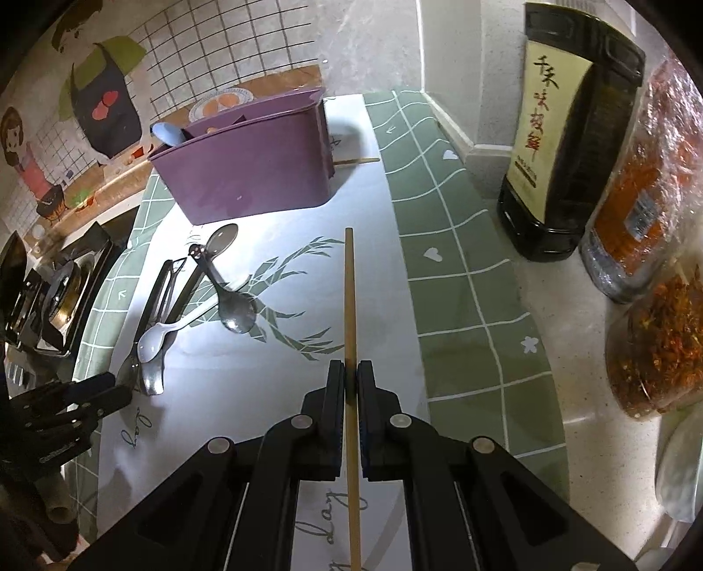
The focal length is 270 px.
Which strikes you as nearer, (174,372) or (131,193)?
(174,372)

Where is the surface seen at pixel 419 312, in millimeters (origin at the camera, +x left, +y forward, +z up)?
(-49, 186, -10)

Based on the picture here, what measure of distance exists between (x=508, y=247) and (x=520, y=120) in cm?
11.3

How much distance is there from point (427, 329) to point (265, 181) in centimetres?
19.7

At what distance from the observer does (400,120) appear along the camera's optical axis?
11.08 inches

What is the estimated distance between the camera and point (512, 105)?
16.3 cm

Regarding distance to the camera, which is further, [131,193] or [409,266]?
[131,193]

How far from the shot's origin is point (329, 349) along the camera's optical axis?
18.1 cm

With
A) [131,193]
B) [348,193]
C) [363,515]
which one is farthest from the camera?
[131,193]

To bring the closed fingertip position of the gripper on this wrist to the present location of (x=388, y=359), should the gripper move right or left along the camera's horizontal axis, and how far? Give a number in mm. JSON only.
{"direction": "right", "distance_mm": 23}

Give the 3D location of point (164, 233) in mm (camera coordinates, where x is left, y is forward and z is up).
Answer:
(238, 281, 84)

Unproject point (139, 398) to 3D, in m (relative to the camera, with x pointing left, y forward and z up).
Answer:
(0.187, 0.173, -0.089)

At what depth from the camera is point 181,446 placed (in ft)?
0.492

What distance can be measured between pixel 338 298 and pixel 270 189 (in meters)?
0.133

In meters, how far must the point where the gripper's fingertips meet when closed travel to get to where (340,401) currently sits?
0.041

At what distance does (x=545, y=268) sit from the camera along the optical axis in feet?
0.630

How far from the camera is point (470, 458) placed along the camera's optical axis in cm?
6.1

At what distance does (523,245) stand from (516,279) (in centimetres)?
4.2

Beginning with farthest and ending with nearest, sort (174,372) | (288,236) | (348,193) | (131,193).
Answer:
(131,193) → (348,193) → (288,236) → (174,372)

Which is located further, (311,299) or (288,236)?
(288,236)

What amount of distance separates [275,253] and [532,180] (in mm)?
225

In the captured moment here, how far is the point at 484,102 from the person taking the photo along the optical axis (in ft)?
0.553

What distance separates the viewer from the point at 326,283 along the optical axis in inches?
8.31

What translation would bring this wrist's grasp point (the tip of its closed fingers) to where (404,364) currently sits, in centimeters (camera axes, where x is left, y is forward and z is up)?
(-3.3, 3.8, -0.6)

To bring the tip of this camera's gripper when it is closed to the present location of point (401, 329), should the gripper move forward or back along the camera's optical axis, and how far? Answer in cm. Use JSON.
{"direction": "forward", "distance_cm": 5.2}

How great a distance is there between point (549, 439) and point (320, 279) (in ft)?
0.668

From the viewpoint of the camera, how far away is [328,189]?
25.5cm
